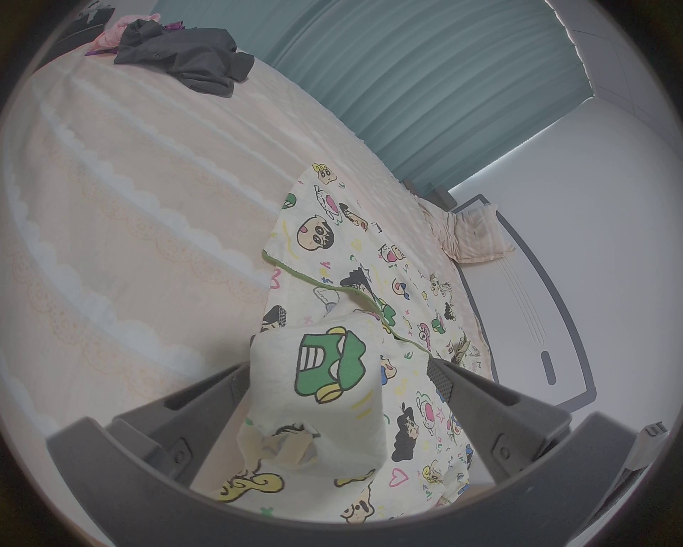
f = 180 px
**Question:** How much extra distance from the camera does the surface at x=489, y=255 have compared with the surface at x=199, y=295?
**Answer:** approximately 77.3 centimetres

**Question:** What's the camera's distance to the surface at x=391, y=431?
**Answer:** approximately 13.5 centimetres

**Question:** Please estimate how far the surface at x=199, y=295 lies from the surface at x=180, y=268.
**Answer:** approximately 2.2 centimetres

